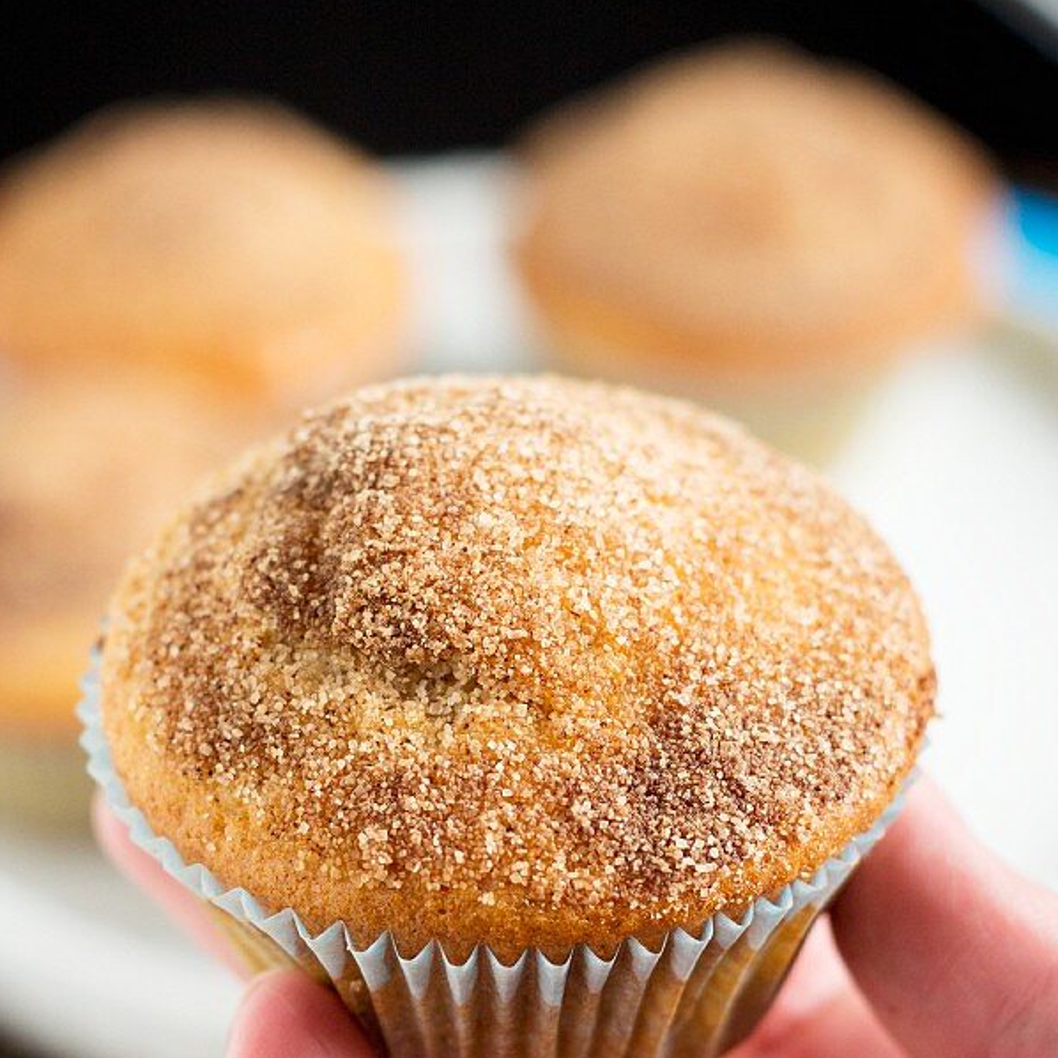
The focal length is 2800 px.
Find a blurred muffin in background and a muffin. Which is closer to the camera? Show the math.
Blurred muffin in background: at (754, 234), depth ≈ 42.8 cm
Muffin: at (517, 722), depth ≈ 21.9 cm
Compare the depths: 21.9 < 42.8
Closer: muffin
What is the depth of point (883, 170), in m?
0.445
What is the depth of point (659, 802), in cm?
21.8
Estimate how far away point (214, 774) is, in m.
0.222
